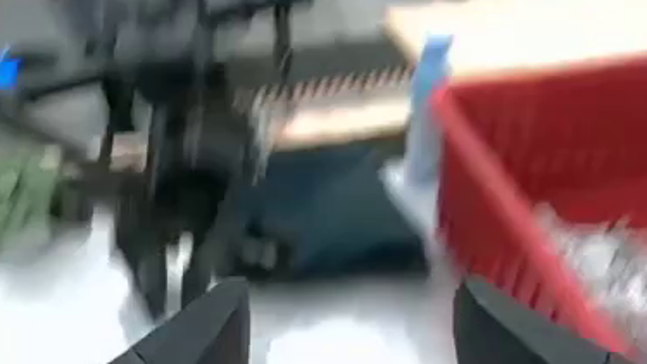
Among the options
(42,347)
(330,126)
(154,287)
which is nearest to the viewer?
(154,287)

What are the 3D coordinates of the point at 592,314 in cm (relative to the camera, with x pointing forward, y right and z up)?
(41.3, 19.6, -9.8)

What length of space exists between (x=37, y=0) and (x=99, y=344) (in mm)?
1046

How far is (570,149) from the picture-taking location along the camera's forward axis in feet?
2.535

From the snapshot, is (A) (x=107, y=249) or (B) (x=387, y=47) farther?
(B) (x=387, y=47)

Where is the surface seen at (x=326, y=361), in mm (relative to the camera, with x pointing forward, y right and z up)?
(640, 3, -208)

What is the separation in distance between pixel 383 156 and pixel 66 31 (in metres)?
0.764

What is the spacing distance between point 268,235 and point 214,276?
0.062 metres

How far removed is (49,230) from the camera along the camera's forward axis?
2.579 feet

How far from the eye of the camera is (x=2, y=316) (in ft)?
2.326

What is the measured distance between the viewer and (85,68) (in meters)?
1.096

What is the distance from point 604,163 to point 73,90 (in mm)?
951

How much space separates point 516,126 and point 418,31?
536 mm

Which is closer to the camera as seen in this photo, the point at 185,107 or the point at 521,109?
the point at 185,107

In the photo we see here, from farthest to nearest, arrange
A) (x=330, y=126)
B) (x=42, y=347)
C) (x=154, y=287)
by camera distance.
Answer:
(x=330, y=126), (x=42, y=347), (x=154, y=287)

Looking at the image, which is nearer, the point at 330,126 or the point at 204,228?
the point at 204,228

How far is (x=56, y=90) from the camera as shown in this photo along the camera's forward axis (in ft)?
3.489

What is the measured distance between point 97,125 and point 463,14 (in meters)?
0.803

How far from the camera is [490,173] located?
1.746 ft

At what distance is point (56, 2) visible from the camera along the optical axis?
130.0 centimetres

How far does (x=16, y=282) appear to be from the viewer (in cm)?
75.3

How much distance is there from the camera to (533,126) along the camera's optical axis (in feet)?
2.421

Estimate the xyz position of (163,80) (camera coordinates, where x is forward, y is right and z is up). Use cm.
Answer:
(40.4, -11.7, 7.3)
